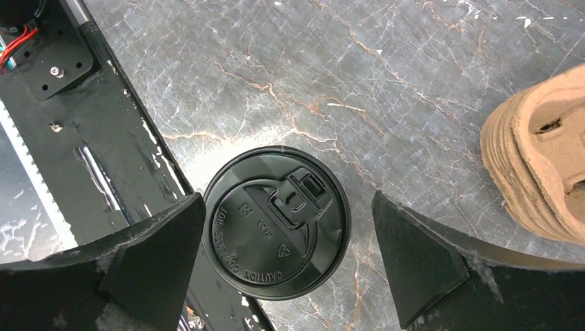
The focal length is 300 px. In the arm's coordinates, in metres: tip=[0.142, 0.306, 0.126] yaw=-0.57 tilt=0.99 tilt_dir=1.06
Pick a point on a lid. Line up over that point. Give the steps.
Lid: pixel (279, 220)
Going straight down, the gripper lands at: (290, 199)
Offset right in the picture ≈ -0.007 m
Offset up in the picture ≈ -0.012 m
Picture right, in the arm's axes = (cos(yaw), sin(yaw)) = (cos(-0.57), sin(-0.57)) = (0.842, -0.540)
Picture up, in the arm's axes = (-sin(yaw), cos(yaw)) = (0.540, 0.842)
Move = offset right × picture right + offset up × picture up = -0.007 × (0.842, -0.540) + (-0.012) × (0.540, 0.842) = (-0.012, -0.006) m
Target = tip + move = (0.142, 0.306) + (-0.012, -0.006) = (0.130, 0.300) m
Length of the move = √((-0.012)² + (-0.006)²) = 0.013 m
Lined up to begin with (within 0.02 m)? 0.013 < 0.02, so yes
